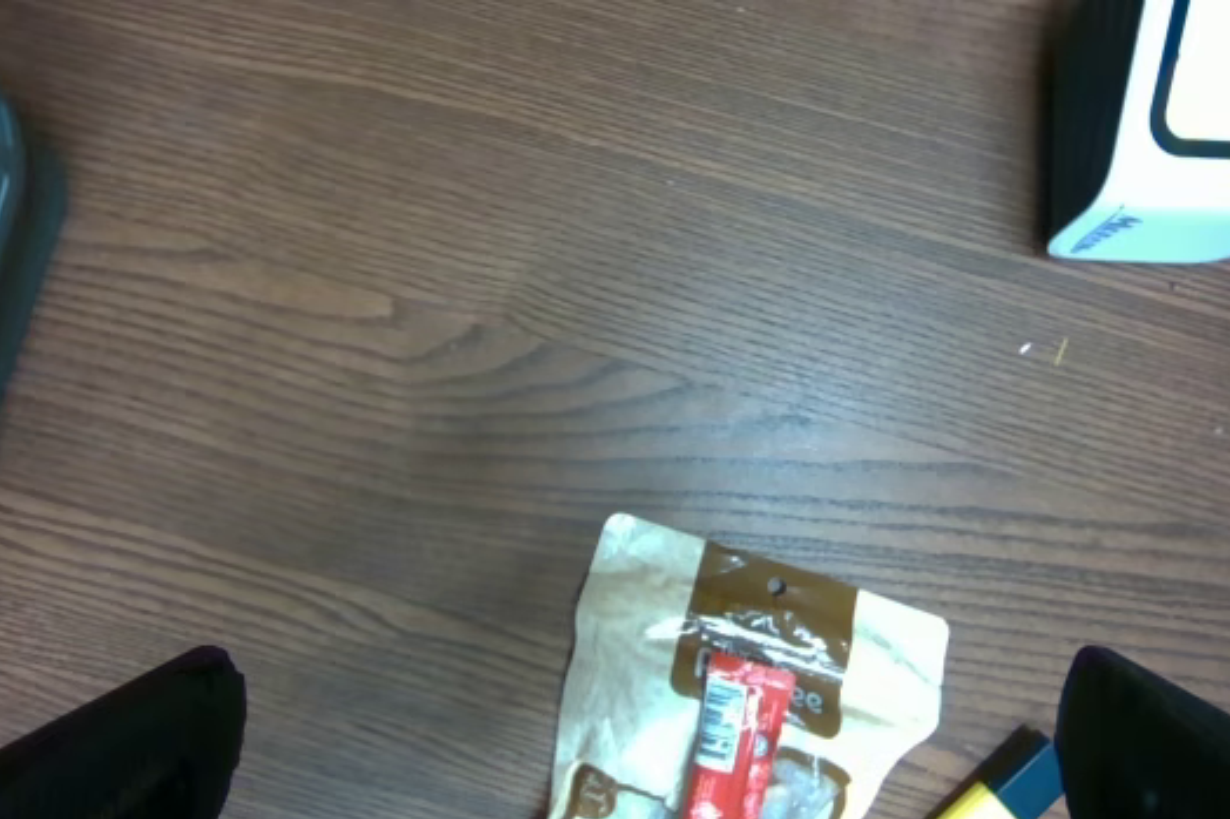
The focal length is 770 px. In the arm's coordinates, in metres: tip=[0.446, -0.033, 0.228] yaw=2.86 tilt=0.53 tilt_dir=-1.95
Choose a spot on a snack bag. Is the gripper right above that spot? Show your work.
Snack bag: at (686, 599)
Where the gripper would land: (607, 541)
Gap right in the image ≈ 0.033 m
Gap up in the image ≈ -0.023 m
Image right, in the arm's axes = (cos(yaw), sin(yaw)) = (cos(2.86), sin(2.86)) = (-0.961, 0.278)
Image up, in the arm's axes = (-sin(yaw), cos(yaw)) = (-0.278, -0.961)
Move = gap right × image right + gap up × image up = 0.033 × (-0.961, 0.278) + (-0.023) × (-0.278, -0.961) = (-0.025, 0.031) m
Target = tip + move = (0.446, -0.033) + (-0.025, 0.031) = (0.421, -0.002) m
Length of the move = √((-0.025)² + 0.031²) = 0.040 m
Lined up (within 0.02 m)? 0.040 ≥ 0.02, so no
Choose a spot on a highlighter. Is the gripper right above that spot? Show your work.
Highlighter: at (1003, 801)
Where the gripper would land: (607, 541)
Gap right in the image ≈ 0.165 m
Gap up in the image ≈ -0.105 m
Image right, in the arm's axes = (cos(yaw), sin(yaw)) = (cos(2.86), sin(2.86)) = (-0.961, 0.278)
Image up, in the arm's axes = (-sin(yaw), cos(yaw)) = (-0.278, -0.961)
Move = gap right × image right + gap up × image up = 0.165 × (-0.961, 0.278) + (-0.105) × (-0.278, -0.961) = (-0.129, 0.147) m
Target = tip + move = (0.446, -0.033) + (-0.129, 0.147) = (0.317, 0.114) m
Length of the move = √((-0.129)² + 0.147²) = 0.196 m
Lined up (within 0.02 m)? 0.196 ≥ 0.02, so no
